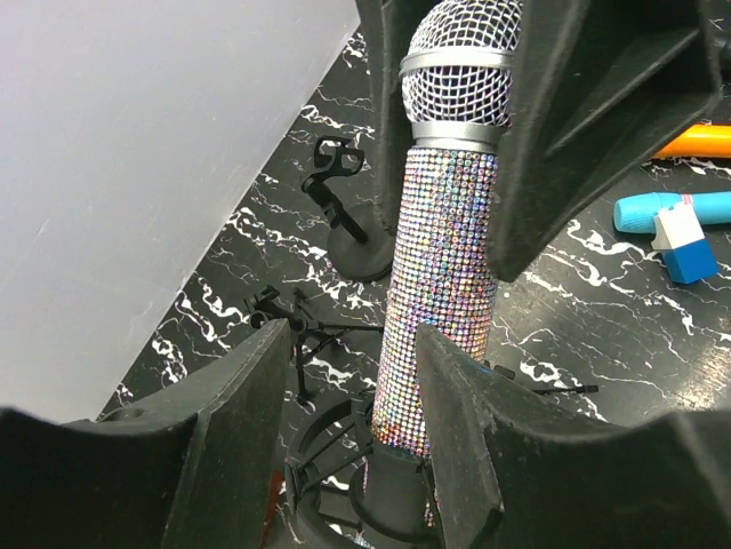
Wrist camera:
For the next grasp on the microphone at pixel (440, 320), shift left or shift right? For the microphone at pixel (440, 320), it's right.
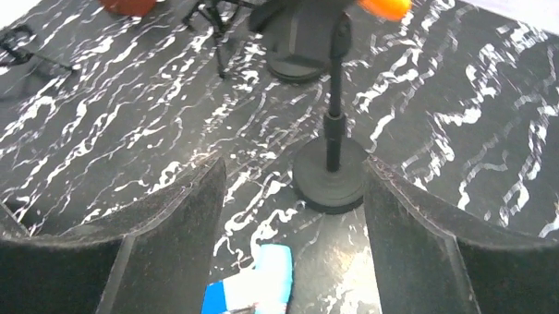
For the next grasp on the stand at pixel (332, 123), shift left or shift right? For the stand at pixel (332, 123), it's right.
